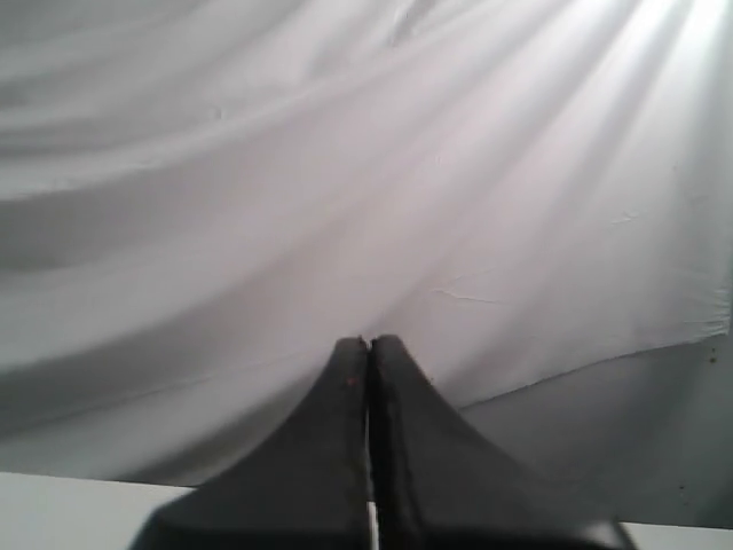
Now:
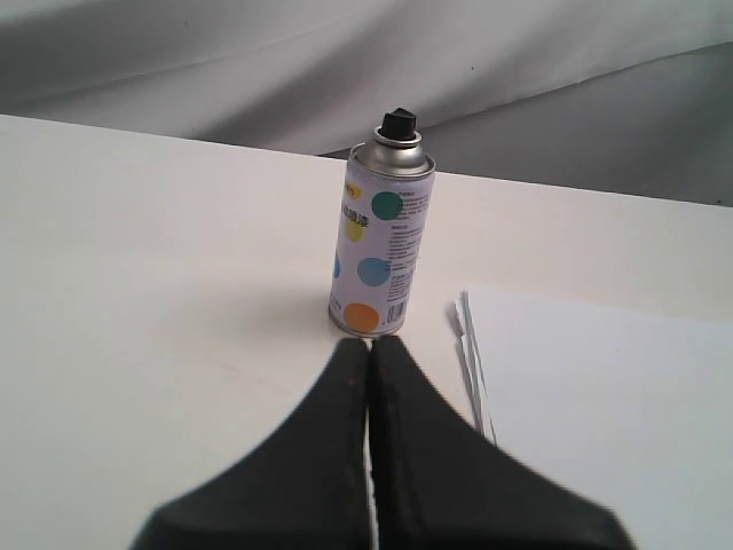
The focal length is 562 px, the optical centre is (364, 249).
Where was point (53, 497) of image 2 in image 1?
out of view
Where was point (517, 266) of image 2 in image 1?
out of view
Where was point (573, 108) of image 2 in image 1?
[530, 406]
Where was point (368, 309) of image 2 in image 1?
out of view
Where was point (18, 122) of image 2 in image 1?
[17, 477]
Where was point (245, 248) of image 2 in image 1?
out of view
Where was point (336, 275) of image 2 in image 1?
out of view
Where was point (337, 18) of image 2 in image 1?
[313, 342]
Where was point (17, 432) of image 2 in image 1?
out of view
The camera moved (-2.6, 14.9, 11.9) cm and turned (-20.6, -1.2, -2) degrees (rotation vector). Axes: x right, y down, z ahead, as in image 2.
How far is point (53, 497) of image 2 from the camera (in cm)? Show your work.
Match in image 1: out of view, so can't triangulate
Estimated depth ≈ 28.1 cm
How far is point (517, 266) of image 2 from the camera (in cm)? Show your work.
Match in image 1: out of view, so can't triangulate
Estimated depth ≈ 52.6 cm
